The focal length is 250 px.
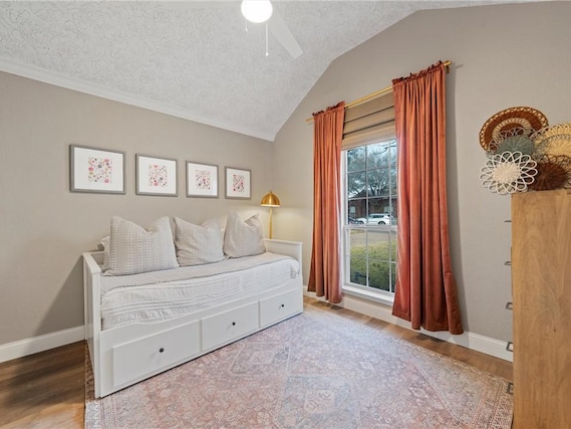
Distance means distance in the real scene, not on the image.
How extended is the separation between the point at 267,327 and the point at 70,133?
2480 mm

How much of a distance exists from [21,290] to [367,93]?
11.8ft

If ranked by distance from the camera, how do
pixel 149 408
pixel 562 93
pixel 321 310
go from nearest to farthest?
pixel 149 408 < pixel 562 93 < pixel 321 310

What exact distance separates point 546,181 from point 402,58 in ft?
5.49

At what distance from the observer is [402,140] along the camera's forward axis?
7.69 ft

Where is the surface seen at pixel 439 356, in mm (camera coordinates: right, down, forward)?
(1165, 1080, 1945)

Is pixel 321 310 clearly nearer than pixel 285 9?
No

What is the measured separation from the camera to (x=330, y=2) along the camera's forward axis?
7.26 ft

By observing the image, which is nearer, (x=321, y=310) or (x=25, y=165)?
(x=25, y=165)

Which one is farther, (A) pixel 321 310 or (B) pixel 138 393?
(A) pixel 321 310

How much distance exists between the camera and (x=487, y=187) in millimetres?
1844

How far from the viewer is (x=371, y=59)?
8.68ft

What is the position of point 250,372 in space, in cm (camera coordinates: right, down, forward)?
(-25, 109, 171)

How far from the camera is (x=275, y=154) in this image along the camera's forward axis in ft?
12.3

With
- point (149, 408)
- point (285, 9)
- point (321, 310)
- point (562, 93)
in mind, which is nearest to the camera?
point (149, 408)

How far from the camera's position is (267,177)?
373cm

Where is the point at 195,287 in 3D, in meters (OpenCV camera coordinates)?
(-0.69, 0.56, 1.86)

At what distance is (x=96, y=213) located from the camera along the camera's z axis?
2.23 meters

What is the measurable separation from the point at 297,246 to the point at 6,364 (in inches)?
100

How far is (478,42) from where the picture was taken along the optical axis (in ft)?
6.57

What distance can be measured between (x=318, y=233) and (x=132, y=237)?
1959 millimetres

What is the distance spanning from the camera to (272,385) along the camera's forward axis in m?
1.58

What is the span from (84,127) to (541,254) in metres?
3.28
